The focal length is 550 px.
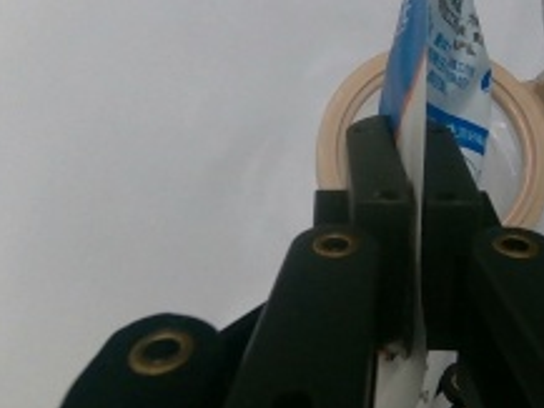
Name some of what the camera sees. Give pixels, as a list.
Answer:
- pouch (442,13)

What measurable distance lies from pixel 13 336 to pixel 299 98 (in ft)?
0.575

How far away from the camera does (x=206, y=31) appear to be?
289mm

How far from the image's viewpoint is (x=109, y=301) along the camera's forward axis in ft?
0.900

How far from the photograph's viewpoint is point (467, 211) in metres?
0.083

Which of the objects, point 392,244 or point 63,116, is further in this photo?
point 63,116

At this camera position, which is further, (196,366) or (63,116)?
(63,116)

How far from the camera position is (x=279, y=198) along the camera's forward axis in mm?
273

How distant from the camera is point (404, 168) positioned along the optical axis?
0.095m

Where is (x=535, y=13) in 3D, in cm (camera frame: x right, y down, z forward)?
(14.6, -10.6, 27.9)

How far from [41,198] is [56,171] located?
0.049 feet

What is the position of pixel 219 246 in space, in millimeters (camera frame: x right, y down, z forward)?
(-24, 20, 272)

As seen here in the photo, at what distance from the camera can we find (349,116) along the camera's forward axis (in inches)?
7.13

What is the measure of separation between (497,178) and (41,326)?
21.8 cm

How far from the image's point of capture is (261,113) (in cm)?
28.0

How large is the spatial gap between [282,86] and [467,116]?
0.530 feet

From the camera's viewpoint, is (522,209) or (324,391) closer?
(324,391)

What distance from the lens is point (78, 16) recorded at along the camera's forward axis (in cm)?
29.7
